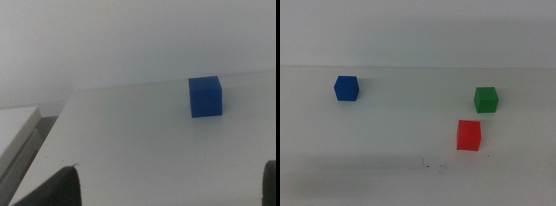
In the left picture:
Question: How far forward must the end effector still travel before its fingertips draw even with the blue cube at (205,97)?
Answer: 36.3 centimetres.

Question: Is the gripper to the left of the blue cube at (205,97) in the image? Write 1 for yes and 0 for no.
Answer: 1

